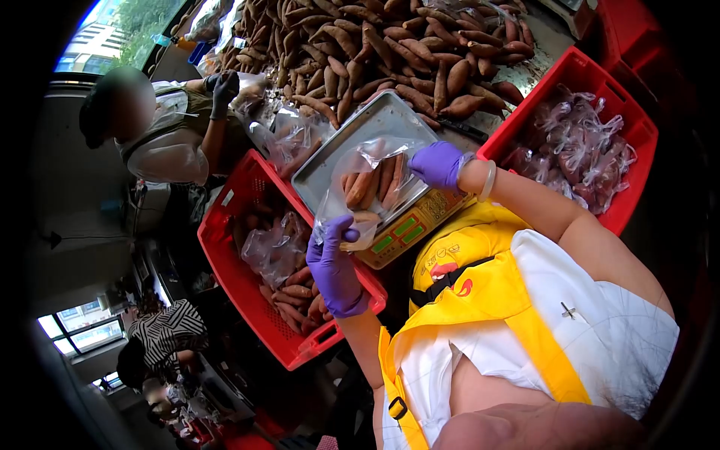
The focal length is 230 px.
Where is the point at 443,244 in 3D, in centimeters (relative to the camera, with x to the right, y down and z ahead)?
(13.0, 3.6, 40.9)

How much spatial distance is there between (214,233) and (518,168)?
3.575 ft

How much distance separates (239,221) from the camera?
2.403 ft

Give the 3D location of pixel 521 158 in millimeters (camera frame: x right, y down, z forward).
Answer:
(443, -200, 562)

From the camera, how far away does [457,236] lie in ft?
1.34

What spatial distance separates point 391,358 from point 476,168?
28.6 centimetres

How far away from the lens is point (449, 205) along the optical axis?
540 mm

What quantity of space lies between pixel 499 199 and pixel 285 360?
759mm

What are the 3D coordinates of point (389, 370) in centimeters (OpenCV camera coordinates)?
(2.0, 16.4, 22.2)

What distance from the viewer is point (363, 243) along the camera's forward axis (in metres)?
0.36

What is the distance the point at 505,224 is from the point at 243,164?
0.75 meters

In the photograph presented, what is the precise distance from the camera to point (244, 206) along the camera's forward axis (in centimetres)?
71.7

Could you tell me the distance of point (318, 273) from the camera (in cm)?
31.7

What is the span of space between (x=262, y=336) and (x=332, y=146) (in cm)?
64.0

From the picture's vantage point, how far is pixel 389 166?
49.8cm

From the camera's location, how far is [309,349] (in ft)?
1.96

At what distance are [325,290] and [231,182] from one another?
0.61 m

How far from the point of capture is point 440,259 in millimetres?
377
